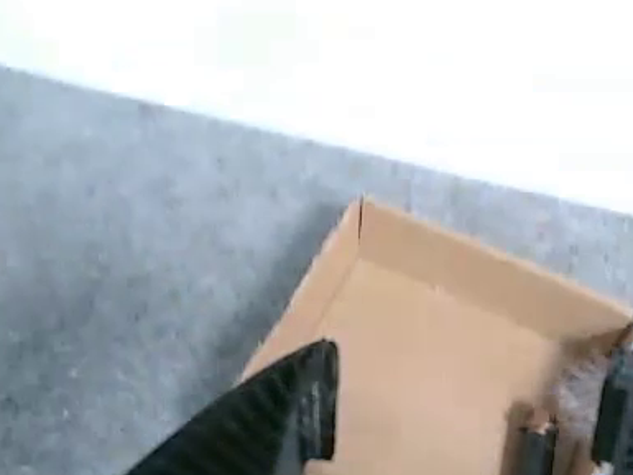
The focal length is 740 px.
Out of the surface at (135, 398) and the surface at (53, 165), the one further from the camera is the surface at (53, 165).
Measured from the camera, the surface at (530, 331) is 39.3cm away.
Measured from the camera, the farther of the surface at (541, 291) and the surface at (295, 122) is the surface at (295, 122).
